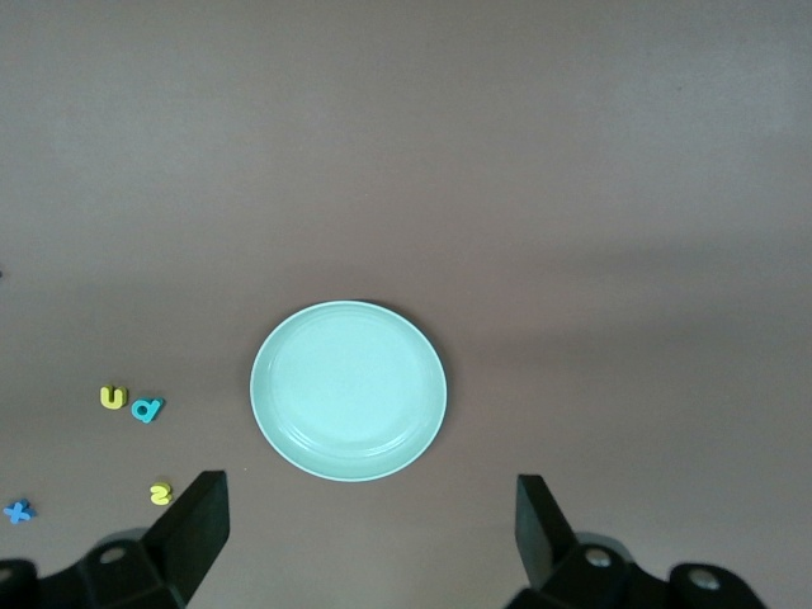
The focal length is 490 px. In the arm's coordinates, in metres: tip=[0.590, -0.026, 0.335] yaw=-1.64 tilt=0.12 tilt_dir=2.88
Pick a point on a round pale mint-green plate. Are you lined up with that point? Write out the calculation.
Round pale mint-green plate: pixel (348, 379)
Going straight down, the gripper lands at: (402, 288)
Gap right in the picture ≈ -0.057 m
Gap up in the picture ≈ -0.096 m
Picture right, in the arm's axes = (cos(yaw), sin(yaw)) = (cos(-1.64), sin(-1.64)) = (-0.069, -0.998)
Picture up, in the arm's axes = (-sin(yaw), cos(yaw)) = (0.998, -0.069)
Move = gap right × picture right + gap up × picture up = -0.057 × (-0.069, -0.998) + (-0.096) × (0.998, -0.069) = (-0.092, 0.064) m
Target = tip + move = (0.590, -0.026) + (-0.092, 0.064) = (0.498, 0.038) m
Distance to move = √((-0.092)² + 0.064²) = 0.112 m
Lined up (within 0.02 m)? 0.112 ≥ 0.02, so no
